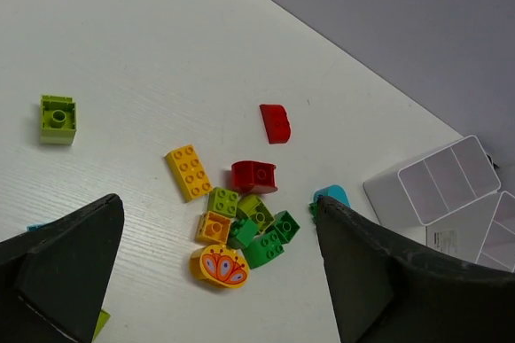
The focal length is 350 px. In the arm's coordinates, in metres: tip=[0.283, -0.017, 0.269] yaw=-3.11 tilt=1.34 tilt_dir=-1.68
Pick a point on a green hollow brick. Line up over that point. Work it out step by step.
Green hollow brick: pixel (57, 109)
Going straight down, the gripper lands at: (96, 267)
Gap right in the image ≈ -0.069 m
Gap up in the image ≈ 0.144 m
Image right, in the arm's axes = (cos(yaw), sin(yaw)) = (cos(-3.11), sin(-3.11)) = (-1.000, -0.032)
Image up, in the arm's axes = (-sin(yaw), cos(yaw)) = (0.032, -1.000)
Move = gap right · image right + gap up · image up = -0.069 · (-1.000, -0.032) + 0.144 · (0.032, -1.000) = (0.074, -0.142) m
Target = tip + move = (0.283, -0.017) + (0.074, -0.142) = (0.357, -0.159) m
Length of the move = √(0.074² + (-0.142)²) = 0.160 m
Lined up to begin with (within 0.02 m)? 0.160 ≥ 0.02, so no
